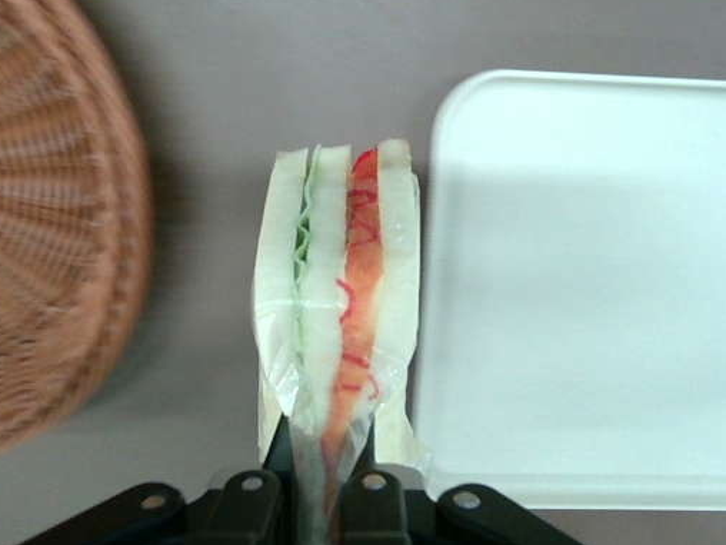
the sandwich z distance from camera	13.5 cm
distance camera to the surface at (217, 537)	9.4 cm
